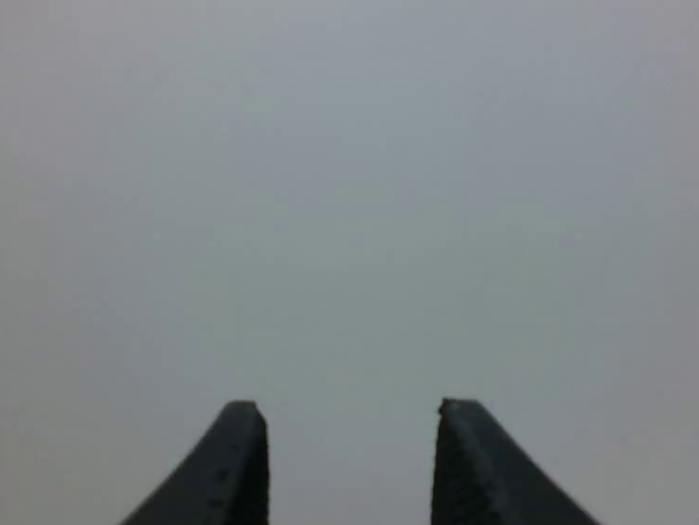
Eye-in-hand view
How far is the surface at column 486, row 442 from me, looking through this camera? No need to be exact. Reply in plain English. The z-distance from the camera to the surface at column 486, row 442 is 10 cm.
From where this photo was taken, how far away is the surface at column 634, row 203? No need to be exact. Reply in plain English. The range from the camera to the surface at column 634, row 203 is 37 cm.
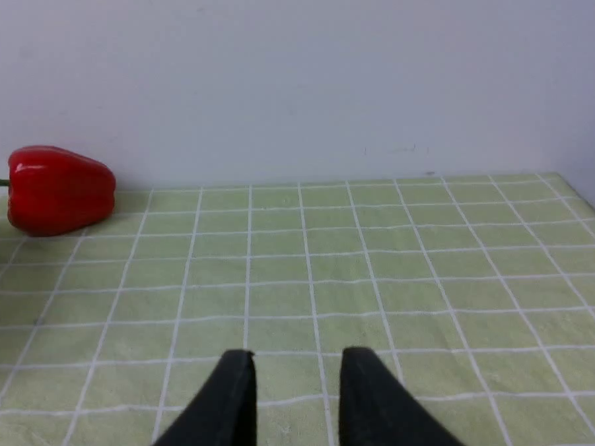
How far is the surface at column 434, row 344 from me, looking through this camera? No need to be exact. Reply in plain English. The z-distance from the camera to the surface at column 434, row 344 is 39 cm.
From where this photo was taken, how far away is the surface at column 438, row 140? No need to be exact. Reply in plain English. The range from the camera to the surface at column 438, row 140 is 60 cm.
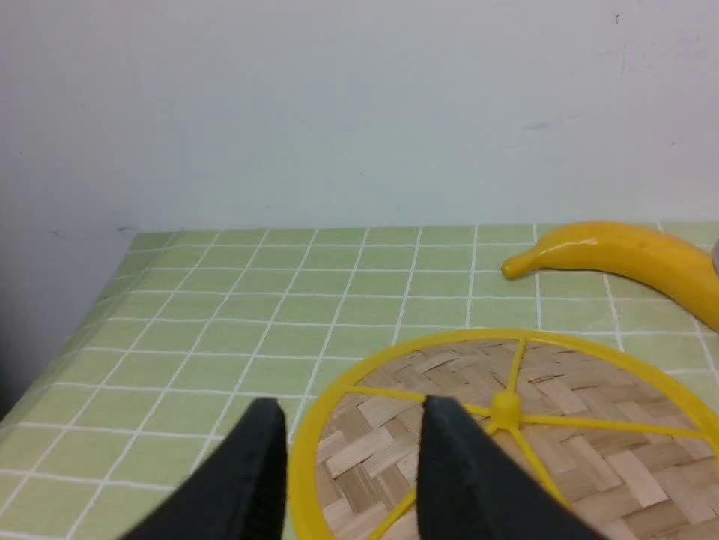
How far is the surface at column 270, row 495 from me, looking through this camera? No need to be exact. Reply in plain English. The z-distance from the camera to the surface at column 270, row 495 is 10 cm.
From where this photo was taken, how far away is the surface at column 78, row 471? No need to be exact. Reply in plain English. The range from the camera to the surface at column 78, row 471 is 34 cm.
